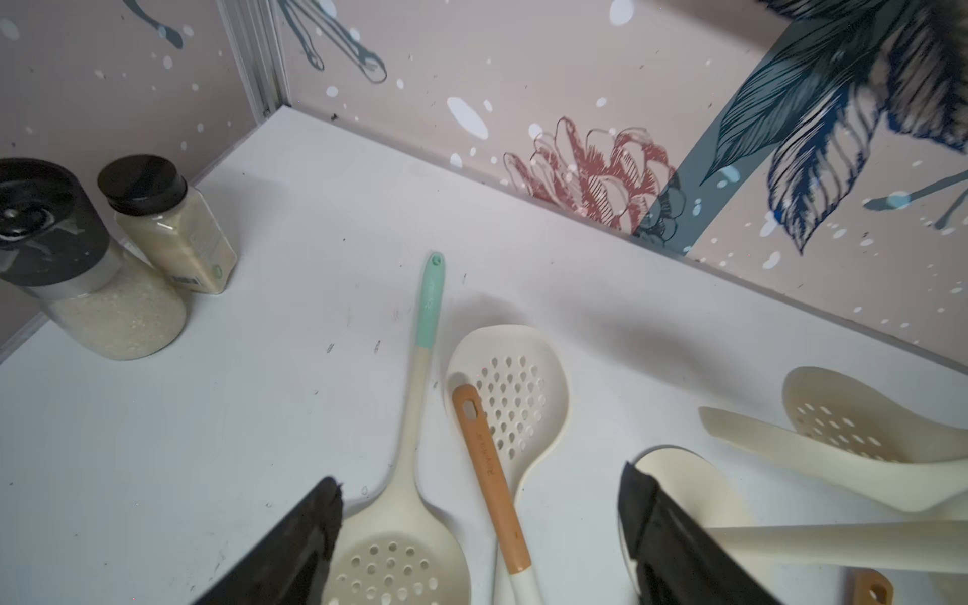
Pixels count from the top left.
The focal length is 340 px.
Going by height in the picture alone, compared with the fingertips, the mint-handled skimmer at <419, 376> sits higher.
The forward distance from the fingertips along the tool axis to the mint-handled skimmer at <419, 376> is 18.2 centimetres.
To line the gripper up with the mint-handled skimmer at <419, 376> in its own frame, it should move 5.6 centimetres left and 11.3 centimetres down.
